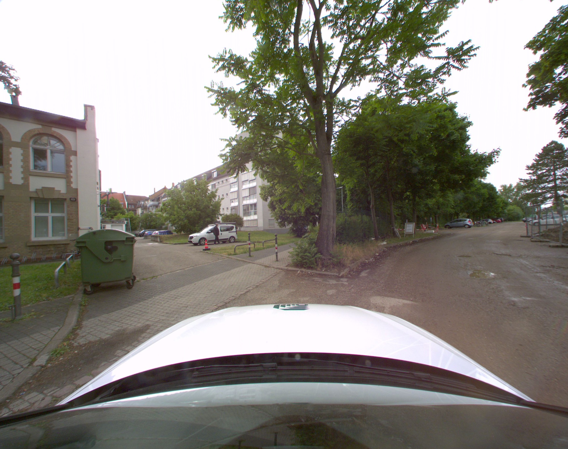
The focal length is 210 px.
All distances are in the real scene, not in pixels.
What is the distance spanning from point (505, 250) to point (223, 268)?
1146cm

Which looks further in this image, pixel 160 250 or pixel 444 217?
pixel 444 217

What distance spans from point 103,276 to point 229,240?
49.6ft

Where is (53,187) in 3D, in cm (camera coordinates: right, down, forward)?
(-1287, -196, 1165)

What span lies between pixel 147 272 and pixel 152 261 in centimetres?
254

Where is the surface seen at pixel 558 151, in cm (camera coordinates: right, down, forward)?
(5855, -1544, 4608)

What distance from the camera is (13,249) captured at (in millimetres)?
10654

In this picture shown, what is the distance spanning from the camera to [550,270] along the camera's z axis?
5.61m

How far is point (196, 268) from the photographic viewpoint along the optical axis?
7.40 meters

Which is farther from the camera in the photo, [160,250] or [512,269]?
[160,250]

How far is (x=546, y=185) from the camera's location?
44981 millimetres

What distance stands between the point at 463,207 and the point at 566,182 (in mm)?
20306

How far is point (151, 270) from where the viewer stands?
24.6 feet

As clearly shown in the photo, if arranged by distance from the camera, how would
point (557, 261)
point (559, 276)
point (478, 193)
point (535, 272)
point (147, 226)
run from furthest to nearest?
point (147, 226), point (478, 193), point (557, 261), point (535, 272), point (559, 276)

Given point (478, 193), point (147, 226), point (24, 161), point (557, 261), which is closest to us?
point (557, 261)

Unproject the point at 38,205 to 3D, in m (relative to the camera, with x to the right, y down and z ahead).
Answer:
(-13.75, -0.97, 11.72)

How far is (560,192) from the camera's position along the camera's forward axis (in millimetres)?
42863

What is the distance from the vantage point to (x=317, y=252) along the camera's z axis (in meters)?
6.88

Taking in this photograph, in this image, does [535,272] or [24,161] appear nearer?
[535,272]

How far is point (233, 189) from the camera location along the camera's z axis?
147 ft

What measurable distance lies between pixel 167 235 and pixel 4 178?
61.7 feet

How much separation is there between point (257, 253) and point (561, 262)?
1072cm

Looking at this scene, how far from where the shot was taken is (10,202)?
10624 mm
